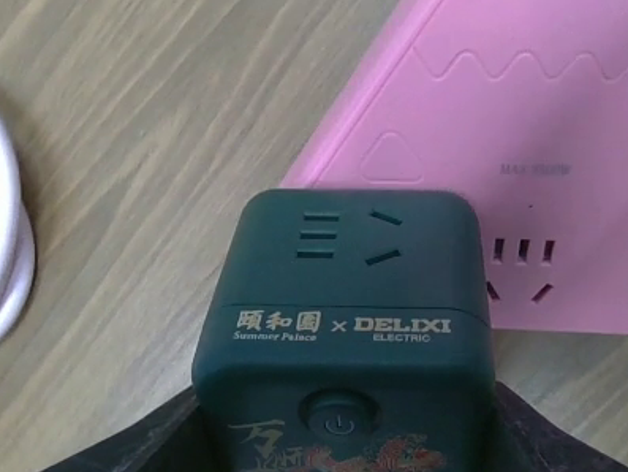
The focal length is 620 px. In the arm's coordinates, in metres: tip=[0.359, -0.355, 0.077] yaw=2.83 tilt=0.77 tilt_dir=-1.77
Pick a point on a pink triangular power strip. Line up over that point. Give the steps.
Pink triangular power strip: pixel (543, 79)
Spot straight below the gripper: (353, 389)
Offset right in the picture: about 0.042 m
Offset up in the picture: about 0.069 m
Picture right, in the arm's axes = (cos(yaw), sin(yaw)) = (cos(2.83), sin(2.83)) = (-0.952, 0.307)
Picture up, in the arm's axes = (-sin(yaw), cos(yaw)) = (-0.307, -0.952)
Move = offset right * picture right + offset up * picture up = 0.042 * (-0.952, 0.307) + 0.069 * (-0.307, -0.952) = (-0.061, -0.053) m
Target = tip + move = (0.359, -0.355) + (-0.061, -0.053) = (0.298, -0.408) m
Distance to move = sqrt((-0.061)^2 + (-0.053)^2) = 0.081 m
Lined up before the move (within 0.02 m)? 0.081 >= 0.02, so no
